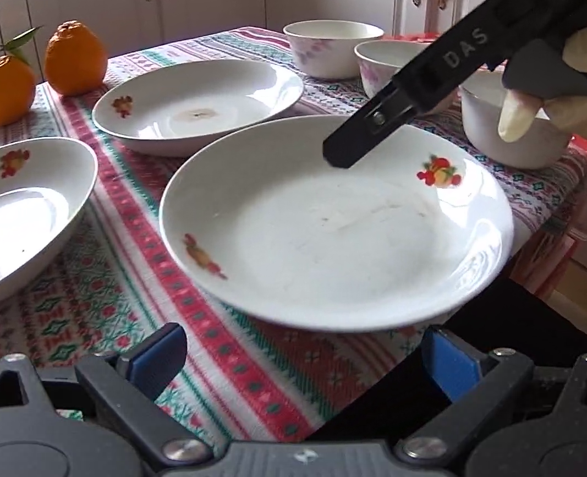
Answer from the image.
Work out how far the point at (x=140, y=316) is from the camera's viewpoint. Approx. 187 mm.
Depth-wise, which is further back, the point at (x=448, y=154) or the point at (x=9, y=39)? The point at (x=9, y=39).
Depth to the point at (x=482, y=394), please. Approx. 74 mm.
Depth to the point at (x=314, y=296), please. Approx. 186 mm.
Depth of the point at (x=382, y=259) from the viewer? Approx. 205 mm.
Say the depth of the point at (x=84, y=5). Approx. 860 mm.
